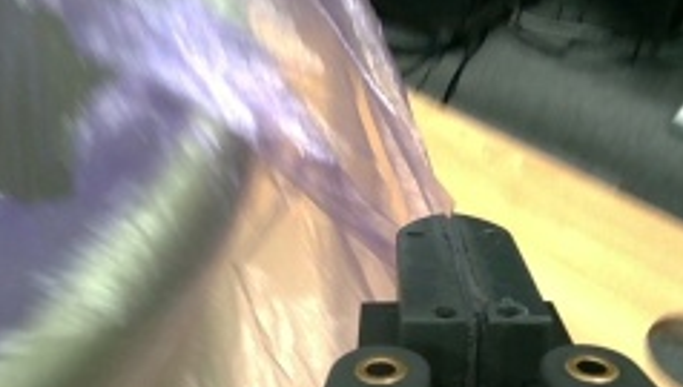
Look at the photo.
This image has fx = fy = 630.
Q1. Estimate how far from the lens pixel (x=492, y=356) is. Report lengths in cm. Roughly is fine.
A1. It's roughly 8 cm from the lens.

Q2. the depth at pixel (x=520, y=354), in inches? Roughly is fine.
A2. The depth is 3 in.

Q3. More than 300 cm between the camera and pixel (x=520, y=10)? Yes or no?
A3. no

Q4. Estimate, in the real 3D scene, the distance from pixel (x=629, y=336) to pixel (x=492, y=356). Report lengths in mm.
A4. Best guess: 259 mm.

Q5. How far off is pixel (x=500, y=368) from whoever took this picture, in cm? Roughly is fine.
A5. I'd say 8 cm.

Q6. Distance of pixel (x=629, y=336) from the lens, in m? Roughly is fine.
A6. Estimated at 0.30 m.

